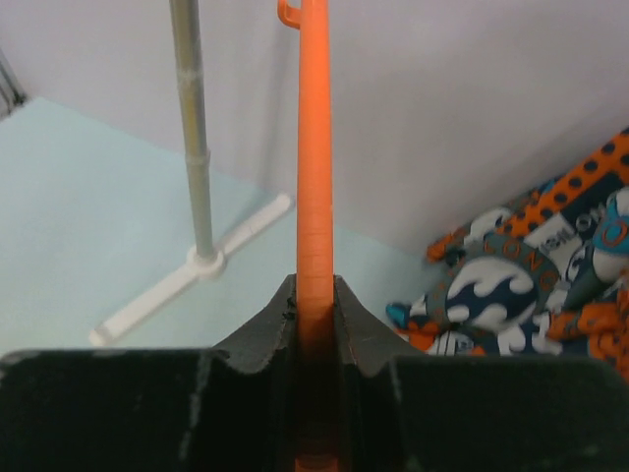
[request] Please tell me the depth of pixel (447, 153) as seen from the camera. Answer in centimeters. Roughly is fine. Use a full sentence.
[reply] The camera is separated from pixel (447, 153) by 49 centimeters.
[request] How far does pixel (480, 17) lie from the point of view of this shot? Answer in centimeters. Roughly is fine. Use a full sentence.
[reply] Pixel (480, 17) has a depth from the camera of 36 centimeters.
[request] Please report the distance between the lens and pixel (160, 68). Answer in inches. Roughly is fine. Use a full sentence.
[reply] Pixel (160, 68) has a depth from the camera of 22 inches.
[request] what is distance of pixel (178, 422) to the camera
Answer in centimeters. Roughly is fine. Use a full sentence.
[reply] In camera coordinates, pixel (178, 422) has a depth of 3 centimeters.
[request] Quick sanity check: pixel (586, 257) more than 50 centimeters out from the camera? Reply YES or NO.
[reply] NO
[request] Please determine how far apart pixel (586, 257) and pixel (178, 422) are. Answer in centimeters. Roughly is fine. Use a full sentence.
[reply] Going straight from pixel (586, 257) to pixel (178, 422) covers 37 centimeters.
